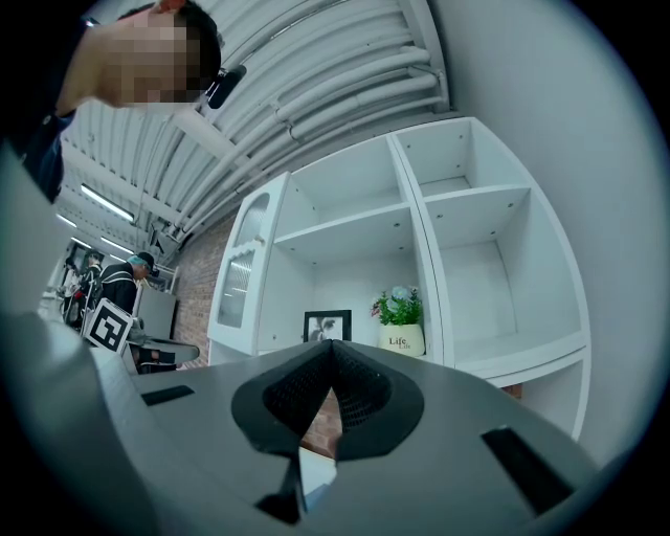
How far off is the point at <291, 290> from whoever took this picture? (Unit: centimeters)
about 50.2cm
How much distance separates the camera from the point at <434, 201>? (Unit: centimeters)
about 27.8cm
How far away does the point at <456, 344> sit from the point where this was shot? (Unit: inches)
about 13.7in
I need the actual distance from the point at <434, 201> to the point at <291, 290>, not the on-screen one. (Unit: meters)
about 0.462m
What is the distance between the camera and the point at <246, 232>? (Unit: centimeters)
about 56.2cm
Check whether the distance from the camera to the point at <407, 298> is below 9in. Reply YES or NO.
NO
